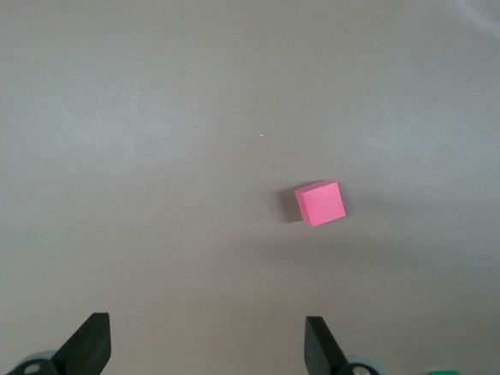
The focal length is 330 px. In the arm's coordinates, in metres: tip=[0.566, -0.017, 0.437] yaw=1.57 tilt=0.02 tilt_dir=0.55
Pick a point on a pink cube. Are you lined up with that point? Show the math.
Pink cube: at (320, 200)
Spot straight below the gripper: (221, 218)
Error right in the picture ≈ 0.164 m
Error up in the picture ≈ 0.033 m
Picture right, in the arm's axes = (cos(yaw), sin(yaw)) = (cos(1.57), sin(1.57)) = (0.001, 1.000)
Picture up, in the arm's axes = (-sin(yaw), cos(yaw)) = (-1.000, 0.001)
Move = error right · picture right + error up · picture up = 0.164 · (0.001, 1.000) + 0.033 · (-1.000, 0.001) = (-0.033, 0.164) m
New position = tip + move = (0.566, -0.017) + (-0.033, 0.164) = (0.533, 0.147) m
Length of the move = √((-0.033)² + 0.164²) = 0.167 m
Lined up (within 0.02 m)? 0.167 ≥ 0.02, so no
